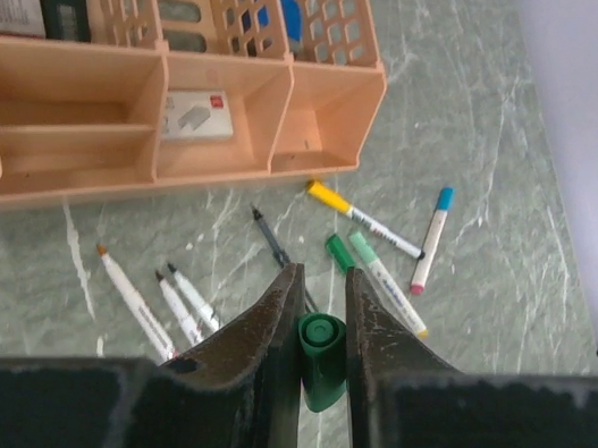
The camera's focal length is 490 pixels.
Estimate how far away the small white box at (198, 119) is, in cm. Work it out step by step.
True size: about 3.1 cm
Edge pixels: (198, 91), (198, 138)
Size in pixels = 138 - 91 = 47 px
Distance = focal length * true size / size in pixels = 490 * 3.1 / 47 = 32.3 cm
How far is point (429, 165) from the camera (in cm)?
51.2
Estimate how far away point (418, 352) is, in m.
0.085
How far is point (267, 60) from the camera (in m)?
0.296
